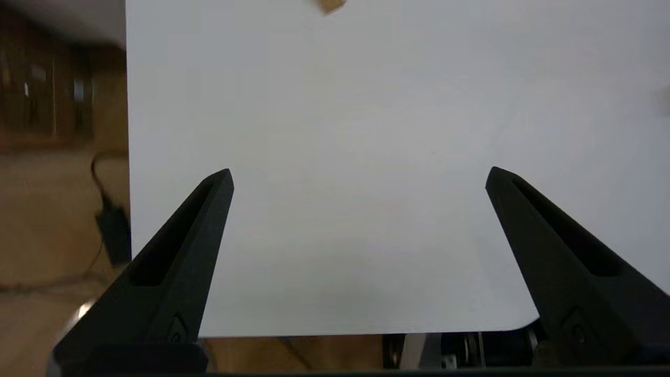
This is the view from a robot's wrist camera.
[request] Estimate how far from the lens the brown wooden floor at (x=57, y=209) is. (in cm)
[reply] 110.4cm
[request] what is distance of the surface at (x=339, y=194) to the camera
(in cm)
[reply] 34.7cm
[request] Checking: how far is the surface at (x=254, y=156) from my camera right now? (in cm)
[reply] 35.1cm
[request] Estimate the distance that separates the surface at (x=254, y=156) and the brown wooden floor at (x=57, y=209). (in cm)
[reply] 113.5cm
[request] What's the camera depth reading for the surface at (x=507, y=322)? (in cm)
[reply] 33.8cm
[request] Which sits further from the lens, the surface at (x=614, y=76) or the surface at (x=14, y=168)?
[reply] the surface at (x=14, y=168)
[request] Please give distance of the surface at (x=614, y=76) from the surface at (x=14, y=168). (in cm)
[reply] 155.9cm
